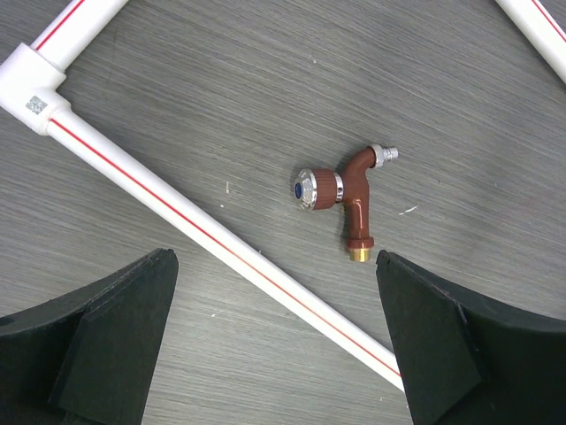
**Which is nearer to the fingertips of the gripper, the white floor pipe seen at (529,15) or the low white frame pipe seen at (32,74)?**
The low white frame pipe.

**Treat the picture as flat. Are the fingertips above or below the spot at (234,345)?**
Above.

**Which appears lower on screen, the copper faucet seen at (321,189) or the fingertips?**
The fingertips.

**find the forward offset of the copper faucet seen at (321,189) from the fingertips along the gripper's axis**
Roughly 12.6 centimeters.

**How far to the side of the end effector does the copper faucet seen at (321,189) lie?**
3.7 centimeters right.

